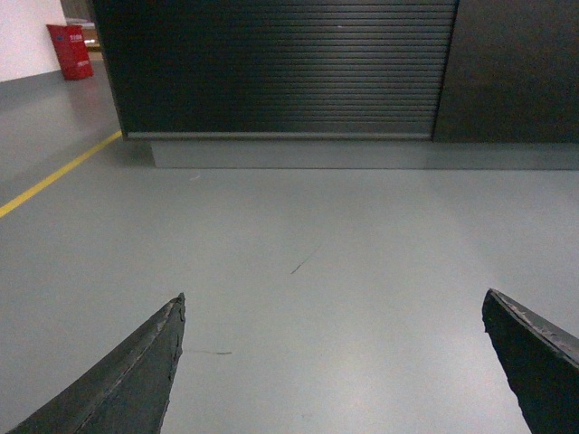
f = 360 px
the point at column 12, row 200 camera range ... 145 centimeters
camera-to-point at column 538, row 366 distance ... 8 centimeters
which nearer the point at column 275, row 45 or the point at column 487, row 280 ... The point at column 487, row 280
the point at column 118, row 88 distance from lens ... 146 centimeters
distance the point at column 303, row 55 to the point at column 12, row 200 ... 130 centimeters
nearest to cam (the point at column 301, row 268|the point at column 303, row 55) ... The point at column 301, row 268
